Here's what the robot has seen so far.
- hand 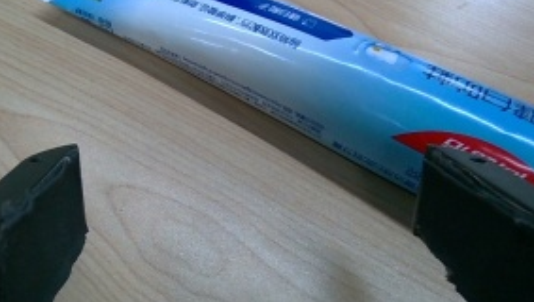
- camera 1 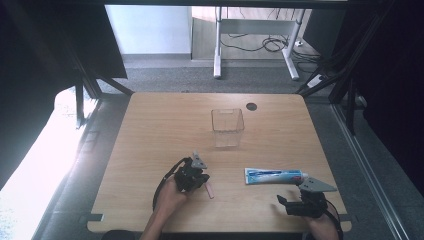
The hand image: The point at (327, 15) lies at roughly 19 cm from the camera.
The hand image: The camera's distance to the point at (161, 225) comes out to 13 cm.
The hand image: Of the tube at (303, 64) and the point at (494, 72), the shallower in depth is the tube at (303, 64).
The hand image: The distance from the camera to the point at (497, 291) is 8 cm.
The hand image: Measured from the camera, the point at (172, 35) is 14 cm away.
